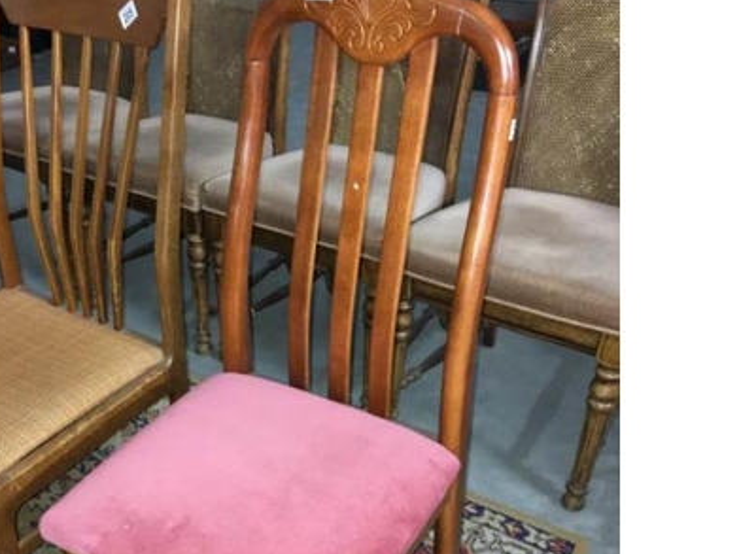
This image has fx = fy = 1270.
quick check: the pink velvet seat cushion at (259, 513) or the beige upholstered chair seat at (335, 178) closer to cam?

The pink velvet seat cushion

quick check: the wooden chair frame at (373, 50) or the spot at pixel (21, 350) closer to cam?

The wooden chair frame at (373, 50)

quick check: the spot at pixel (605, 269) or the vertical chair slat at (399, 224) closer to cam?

The vertical chair slat at (399, 224)

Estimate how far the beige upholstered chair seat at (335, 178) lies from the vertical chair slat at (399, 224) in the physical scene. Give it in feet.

2.3 ft

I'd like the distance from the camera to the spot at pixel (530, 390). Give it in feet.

8.3 ft

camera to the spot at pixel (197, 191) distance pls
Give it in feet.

7.9 ft

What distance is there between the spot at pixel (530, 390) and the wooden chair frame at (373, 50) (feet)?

3.8 ft

